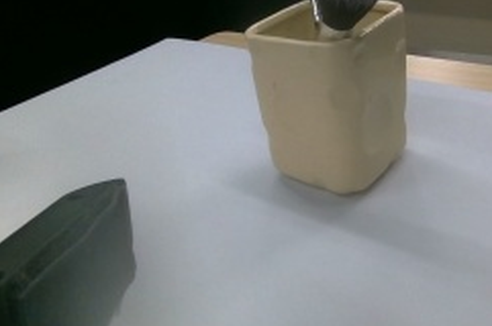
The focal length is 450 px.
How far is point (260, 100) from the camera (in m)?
0.291
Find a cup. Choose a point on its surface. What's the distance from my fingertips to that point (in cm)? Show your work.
Where the fingertips would meet: at (332, 191), depth: about 11.2 cm
Cup: at (329, 100), depth: about 25.2 cm
Ahead = object depth - fingertip depth = 25.2 - 11.2 = 14.0 cm
Right of the fingertips: about 1.0 cm
Down from the fingertips: about -4.4 cm
Total distance = sqrt(ahead^2 + right^2 + down^2) = sqrt(14.0^2 + 1.0^2 + (-4.4)^2) = 14.7 cm
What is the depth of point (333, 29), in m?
0.238
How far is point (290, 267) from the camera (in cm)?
25.5
